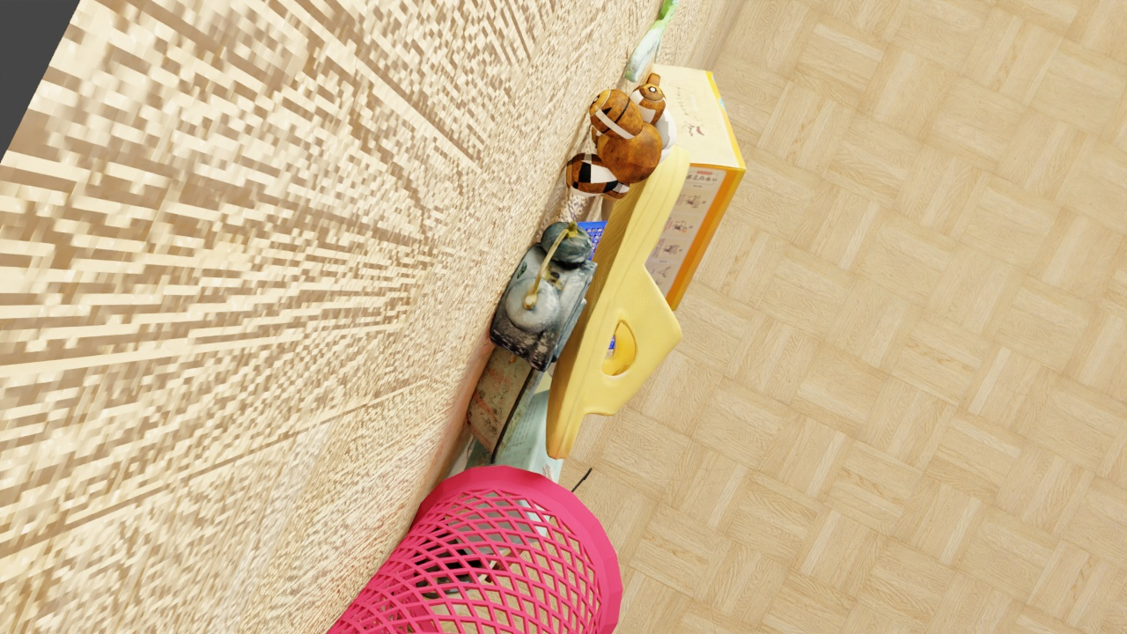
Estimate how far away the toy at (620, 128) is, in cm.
57.5
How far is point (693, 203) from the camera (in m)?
0.751
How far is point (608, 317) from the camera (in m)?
0.603
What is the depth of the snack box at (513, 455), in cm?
75.2
